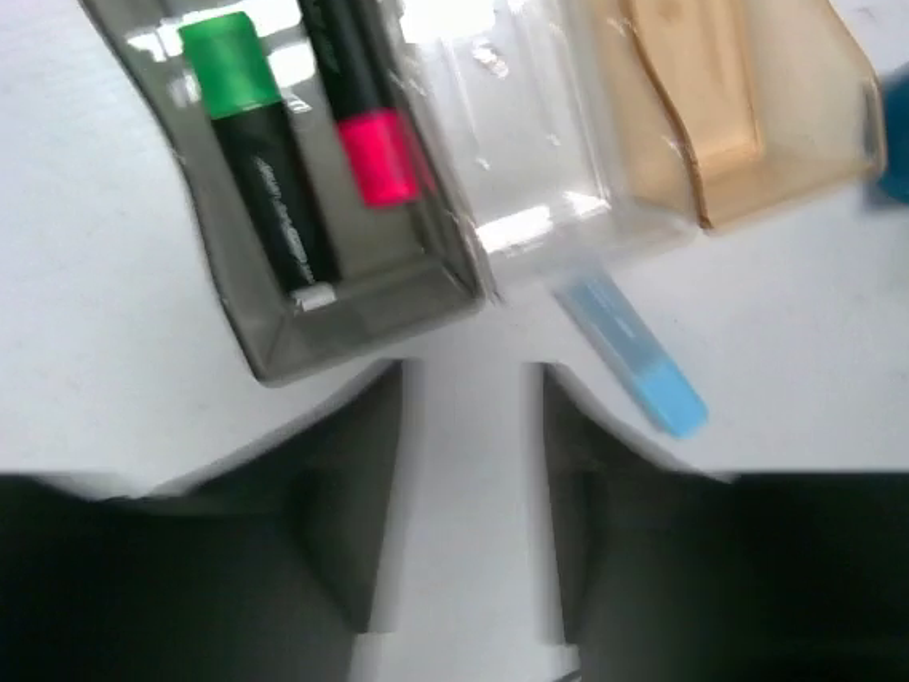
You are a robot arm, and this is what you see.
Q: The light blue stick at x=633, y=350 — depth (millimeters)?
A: That's 291 mm.
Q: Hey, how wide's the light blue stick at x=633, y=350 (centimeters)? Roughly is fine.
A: About 3 cm, judging by the image.
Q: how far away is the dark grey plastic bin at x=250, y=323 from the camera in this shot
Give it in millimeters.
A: Around 214 mm.
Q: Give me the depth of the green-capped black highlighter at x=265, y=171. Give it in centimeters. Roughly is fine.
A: That's 23 cm.
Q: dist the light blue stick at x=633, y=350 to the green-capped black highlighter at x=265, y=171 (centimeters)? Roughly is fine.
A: Just about 18 cm.
